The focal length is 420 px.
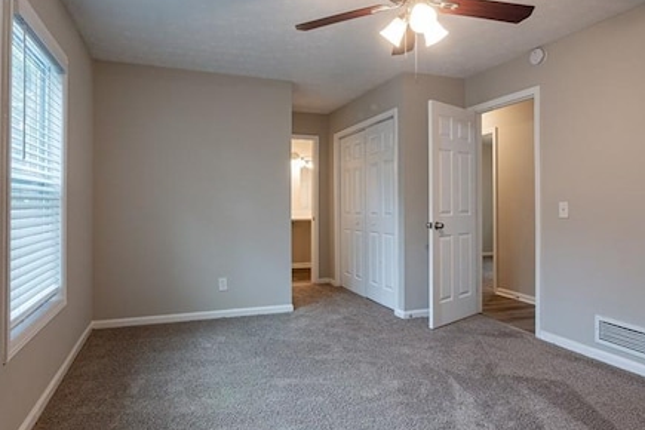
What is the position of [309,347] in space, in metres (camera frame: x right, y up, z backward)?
(-0.10, -1.02, -3.19)

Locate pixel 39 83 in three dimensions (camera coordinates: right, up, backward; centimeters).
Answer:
(-160, 74, -239)

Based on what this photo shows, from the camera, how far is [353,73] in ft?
13.5

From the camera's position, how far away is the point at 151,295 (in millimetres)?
3863

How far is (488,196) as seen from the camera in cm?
717

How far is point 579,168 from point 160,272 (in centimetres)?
360

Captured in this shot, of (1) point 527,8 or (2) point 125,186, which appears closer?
(1) point 527,8

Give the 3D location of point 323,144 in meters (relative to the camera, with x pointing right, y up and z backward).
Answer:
(0.02, 0.97, -5.85)

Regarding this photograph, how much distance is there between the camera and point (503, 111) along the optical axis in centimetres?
524

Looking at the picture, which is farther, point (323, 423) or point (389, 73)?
point (389, 73)

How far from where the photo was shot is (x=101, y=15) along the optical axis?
2879 millimetres

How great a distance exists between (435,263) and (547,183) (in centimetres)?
109

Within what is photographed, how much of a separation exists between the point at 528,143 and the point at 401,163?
70.8 inches

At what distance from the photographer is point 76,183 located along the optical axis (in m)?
3.08

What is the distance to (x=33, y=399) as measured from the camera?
203 cm

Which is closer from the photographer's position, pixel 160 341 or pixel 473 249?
pixel 160 341

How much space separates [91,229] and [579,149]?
13.0ft

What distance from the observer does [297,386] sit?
251cm

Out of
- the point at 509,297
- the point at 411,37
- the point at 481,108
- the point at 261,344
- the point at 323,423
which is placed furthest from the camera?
the point at 509,297

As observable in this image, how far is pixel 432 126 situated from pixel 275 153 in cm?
154

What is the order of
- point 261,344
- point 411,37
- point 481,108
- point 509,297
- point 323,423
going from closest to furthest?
point 323,423, point 411,37, point 261,344, point 481,108, point 509,297

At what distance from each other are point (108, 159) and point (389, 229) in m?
2.80

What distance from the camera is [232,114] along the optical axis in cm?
411
